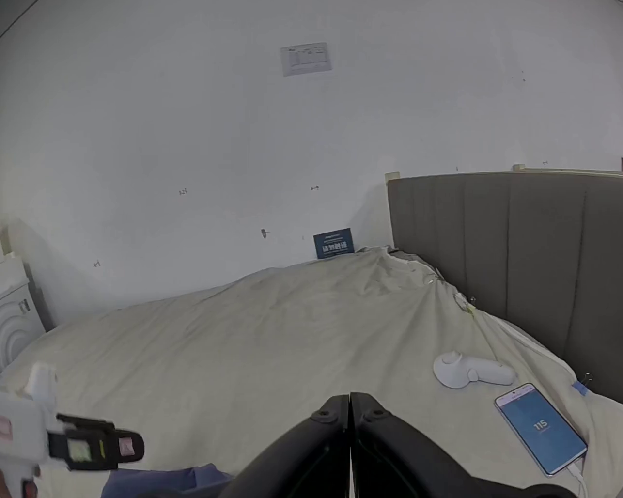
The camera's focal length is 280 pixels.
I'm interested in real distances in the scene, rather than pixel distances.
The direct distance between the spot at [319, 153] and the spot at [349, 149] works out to 0.14 meters.
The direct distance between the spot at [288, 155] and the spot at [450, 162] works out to 0.81 meters.
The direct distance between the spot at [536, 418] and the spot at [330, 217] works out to 1.13 meters.
